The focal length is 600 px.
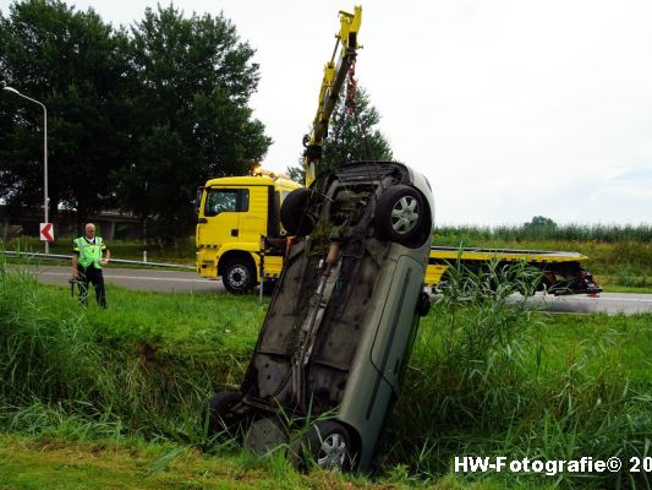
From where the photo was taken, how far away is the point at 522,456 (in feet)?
14.4

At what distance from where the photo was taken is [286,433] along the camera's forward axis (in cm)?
436

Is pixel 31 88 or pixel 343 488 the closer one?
pixel 343 488

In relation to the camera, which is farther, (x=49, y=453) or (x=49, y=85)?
(x=49, y=85)

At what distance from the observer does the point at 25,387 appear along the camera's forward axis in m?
5.41

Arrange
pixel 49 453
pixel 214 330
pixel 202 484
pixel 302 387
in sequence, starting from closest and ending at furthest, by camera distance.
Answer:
pixel 202 484 < pixel 49 453 < pixel 302 387 < pixel 214 330

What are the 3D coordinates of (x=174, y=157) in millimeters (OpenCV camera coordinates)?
(-6973, -4020, 27396)

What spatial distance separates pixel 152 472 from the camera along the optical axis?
3313mm

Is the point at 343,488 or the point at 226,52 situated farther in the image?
the point at 226,52

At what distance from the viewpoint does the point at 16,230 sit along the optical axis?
8.57 meters

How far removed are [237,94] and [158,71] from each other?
4.08 metres

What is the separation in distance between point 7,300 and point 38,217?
31.7 metres

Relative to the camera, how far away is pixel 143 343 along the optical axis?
654 centimetres

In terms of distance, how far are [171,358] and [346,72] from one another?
7417 mm

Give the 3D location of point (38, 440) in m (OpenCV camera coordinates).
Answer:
(-2.00, 1.36, 4.15)

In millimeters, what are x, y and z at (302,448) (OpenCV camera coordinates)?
(-149, 1306, 3821)

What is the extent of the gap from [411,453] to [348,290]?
4.97ft

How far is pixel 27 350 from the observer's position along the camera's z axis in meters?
5.64

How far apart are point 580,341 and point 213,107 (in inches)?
940

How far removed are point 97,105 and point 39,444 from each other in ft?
94.7

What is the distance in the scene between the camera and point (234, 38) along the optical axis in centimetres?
3075

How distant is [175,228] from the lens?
29.1m

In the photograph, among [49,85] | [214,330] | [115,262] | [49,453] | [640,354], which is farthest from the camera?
[49,85]
